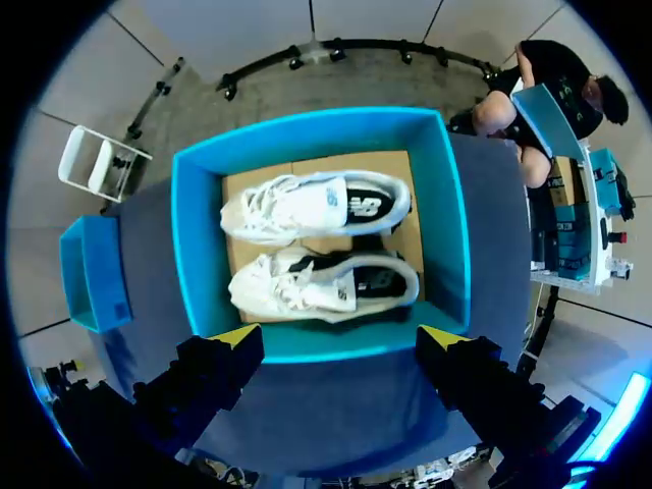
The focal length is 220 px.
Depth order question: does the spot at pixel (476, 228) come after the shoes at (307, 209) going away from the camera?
Yes

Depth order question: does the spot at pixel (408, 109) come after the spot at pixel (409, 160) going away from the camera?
No

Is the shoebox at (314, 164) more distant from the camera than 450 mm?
No

